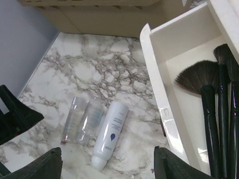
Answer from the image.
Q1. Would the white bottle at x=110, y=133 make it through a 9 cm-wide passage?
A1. yes

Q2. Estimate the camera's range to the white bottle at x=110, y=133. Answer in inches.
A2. around 19.9 in

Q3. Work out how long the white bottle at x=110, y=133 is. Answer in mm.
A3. around 155 mm

